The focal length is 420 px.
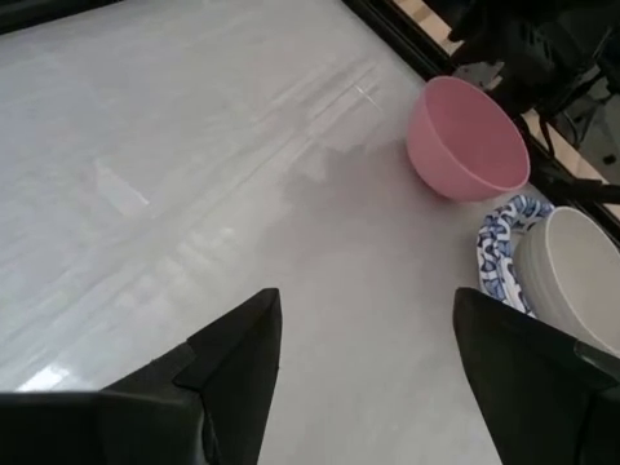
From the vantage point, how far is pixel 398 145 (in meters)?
0.48

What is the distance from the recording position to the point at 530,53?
0.39m

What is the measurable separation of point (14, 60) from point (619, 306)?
23.41 inches

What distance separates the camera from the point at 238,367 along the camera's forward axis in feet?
0.24

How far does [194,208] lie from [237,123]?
0.10 meters

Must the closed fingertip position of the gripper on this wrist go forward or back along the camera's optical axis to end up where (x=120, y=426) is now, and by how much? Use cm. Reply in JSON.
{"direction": "back", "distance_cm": 6.8}

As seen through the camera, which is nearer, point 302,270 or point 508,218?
point 302,270

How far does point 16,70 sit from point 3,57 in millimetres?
13

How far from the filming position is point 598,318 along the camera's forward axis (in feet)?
1.36

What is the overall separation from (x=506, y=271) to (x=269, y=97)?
0.29 metres

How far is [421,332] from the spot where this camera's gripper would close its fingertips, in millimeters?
290

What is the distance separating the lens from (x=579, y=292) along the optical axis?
43.9cm

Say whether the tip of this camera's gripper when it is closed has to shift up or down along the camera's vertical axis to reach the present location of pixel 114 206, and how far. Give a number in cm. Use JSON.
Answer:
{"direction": "up", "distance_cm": 3.9}

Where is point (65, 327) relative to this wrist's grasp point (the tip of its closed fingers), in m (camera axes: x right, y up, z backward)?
(-0.162, -0.037, -0.147)

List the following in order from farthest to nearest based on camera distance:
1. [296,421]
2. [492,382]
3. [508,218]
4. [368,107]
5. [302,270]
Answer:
1. [368,107]
2. [508,218]
3. [302,270]
4. [296,421]
5. [492,382]

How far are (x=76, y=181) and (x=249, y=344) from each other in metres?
0.28

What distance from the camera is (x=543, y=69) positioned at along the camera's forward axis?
0.40m

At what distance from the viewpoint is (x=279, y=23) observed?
486 millimetres

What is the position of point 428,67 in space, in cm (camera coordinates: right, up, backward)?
(16.2, 22.5, -56.4)

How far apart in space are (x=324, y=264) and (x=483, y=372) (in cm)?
27.7

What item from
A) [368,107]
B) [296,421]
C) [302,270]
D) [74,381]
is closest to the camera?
[74,381]

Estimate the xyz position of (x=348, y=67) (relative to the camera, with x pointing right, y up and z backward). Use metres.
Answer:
(0.047, 0.201, -0.509)

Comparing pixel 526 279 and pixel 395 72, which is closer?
pixel 526 279

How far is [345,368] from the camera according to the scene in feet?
1.06

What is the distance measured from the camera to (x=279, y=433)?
278 millimetres

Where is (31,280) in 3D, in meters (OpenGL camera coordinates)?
(-0.170, -0.030, -0.260)
